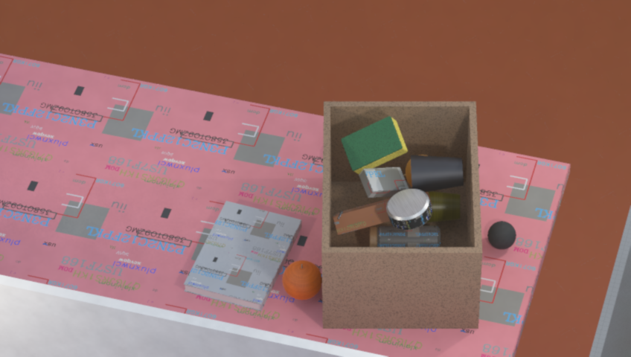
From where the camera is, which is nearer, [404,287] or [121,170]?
[404,287]

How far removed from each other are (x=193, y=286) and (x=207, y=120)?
1.561ft

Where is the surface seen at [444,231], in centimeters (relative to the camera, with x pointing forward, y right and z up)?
(526.1, 25.7, -10.6)

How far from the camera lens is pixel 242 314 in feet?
16.800

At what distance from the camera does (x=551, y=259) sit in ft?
20.213

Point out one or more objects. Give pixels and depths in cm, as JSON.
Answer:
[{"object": "jar", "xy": [405, 237], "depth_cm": 517.5}, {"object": "ball", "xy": [501, 235], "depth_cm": 519.0}]

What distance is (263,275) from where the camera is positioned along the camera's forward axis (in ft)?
16.935

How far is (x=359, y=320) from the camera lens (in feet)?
16.652

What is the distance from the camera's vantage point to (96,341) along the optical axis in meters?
4.635

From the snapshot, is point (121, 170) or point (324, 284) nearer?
point (324, 284)

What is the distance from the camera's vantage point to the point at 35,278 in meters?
5.191

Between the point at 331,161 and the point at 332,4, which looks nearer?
the point at 331,161

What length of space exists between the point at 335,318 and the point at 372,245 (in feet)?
0.622

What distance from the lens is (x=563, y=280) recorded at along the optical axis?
6.118 metres

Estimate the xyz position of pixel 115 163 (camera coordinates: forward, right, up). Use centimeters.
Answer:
(540.5, -40.9, 3.1)

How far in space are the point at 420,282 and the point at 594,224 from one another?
4.359ft

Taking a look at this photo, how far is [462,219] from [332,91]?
4.363 feet

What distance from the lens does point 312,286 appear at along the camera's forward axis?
510.1 centimetres
